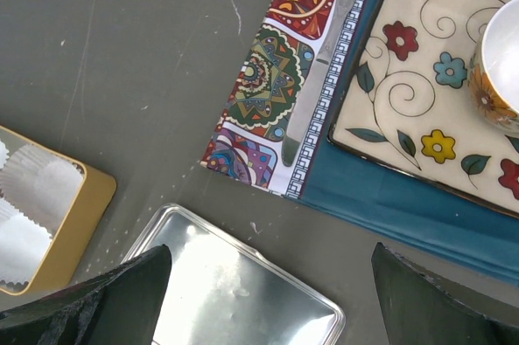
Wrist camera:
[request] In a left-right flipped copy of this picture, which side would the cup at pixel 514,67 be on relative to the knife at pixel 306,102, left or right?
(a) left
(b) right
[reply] a
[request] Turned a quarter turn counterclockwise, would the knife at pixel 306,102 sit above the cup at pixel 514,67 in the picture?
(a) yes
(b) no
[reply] b
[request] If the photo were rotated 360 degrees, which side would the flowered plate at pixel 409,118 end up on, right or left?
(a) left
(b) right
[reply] b
